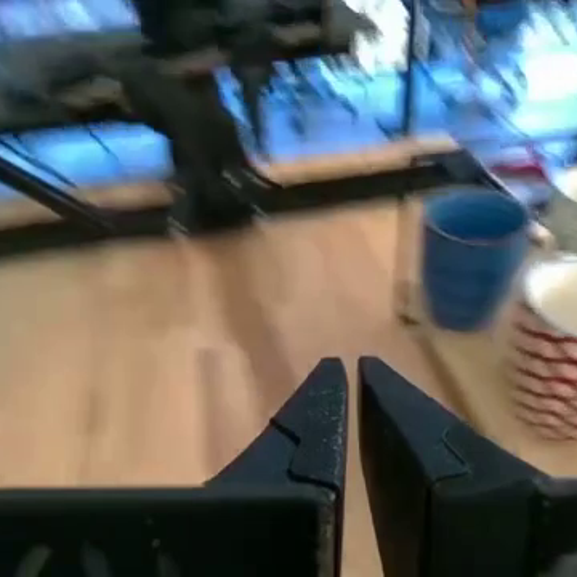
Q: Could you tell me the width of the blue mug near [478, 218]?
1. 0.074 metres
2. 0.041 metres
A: 1
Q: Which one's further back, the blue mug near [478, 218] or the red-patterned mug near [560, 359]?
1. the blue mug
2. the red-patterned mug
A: 1
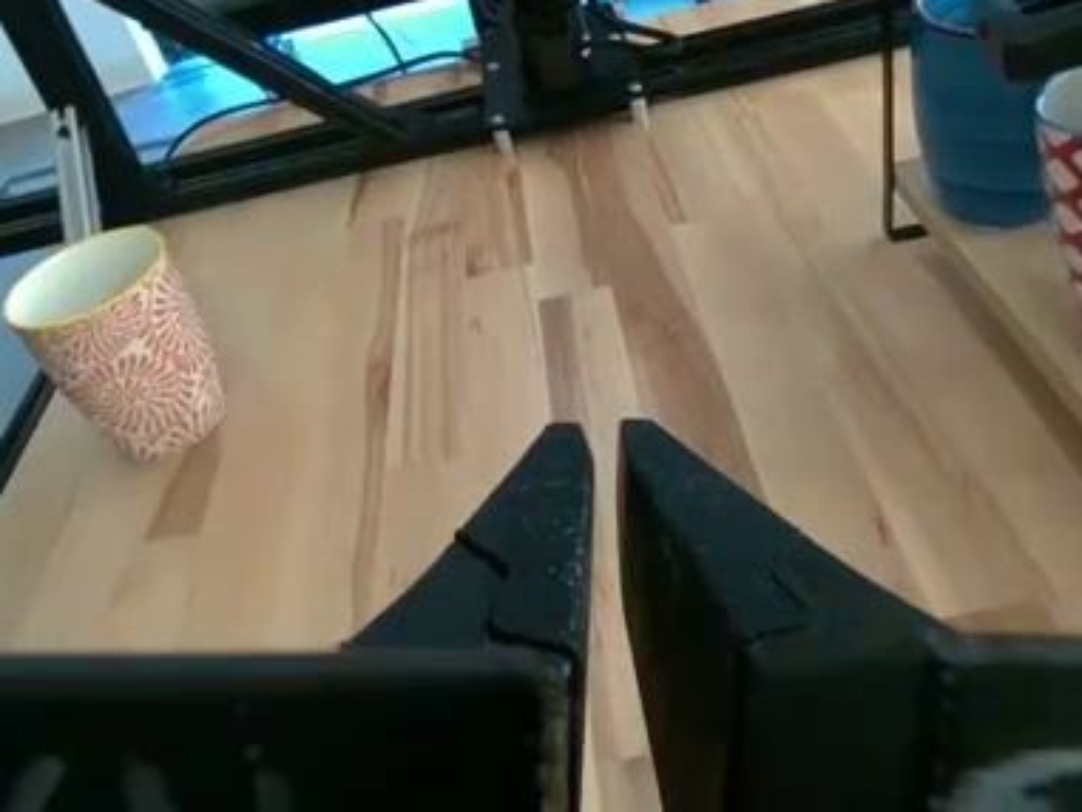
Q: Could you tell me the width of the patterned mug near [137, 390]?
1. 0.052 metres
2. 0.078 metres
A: 2
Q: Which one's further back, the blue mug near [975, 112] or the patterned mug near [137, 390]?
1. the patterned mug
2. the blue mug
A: 1
